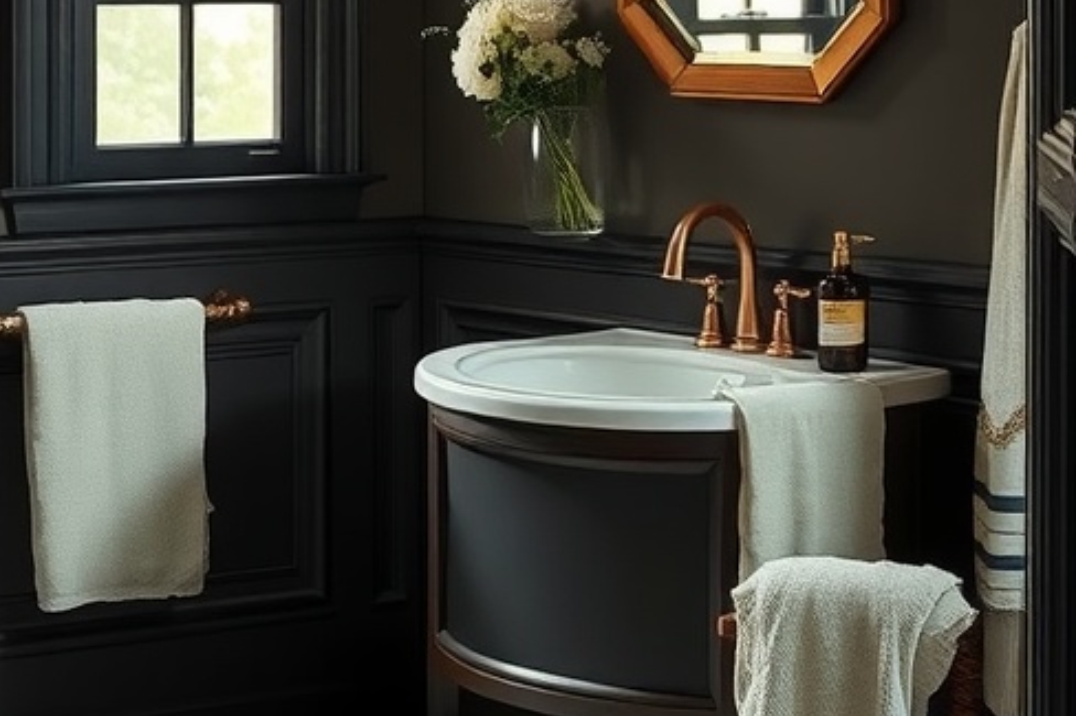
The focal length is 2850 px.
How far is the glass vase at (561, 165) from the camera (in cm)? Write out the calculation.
Edges: (562, 107), (569, 239)
True size: about 22.7 cm
Apparent size = sqrt((569 - 562)^2 + (239 - 107)^2) = 132 px
Depth = focal length * true size / apparent size = 2850 * 22.7 / 132 = 490.1 cm
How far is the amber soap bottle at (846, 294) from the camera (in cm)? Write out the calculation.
Edges: (841, 230), (841, 374)
True size: about 21.6 cm
Apparent size = 374 - 230 = 144 px
Depth = focal length * true size / apparent size = 2850 * 21.6 / 144 = 427.5 cm
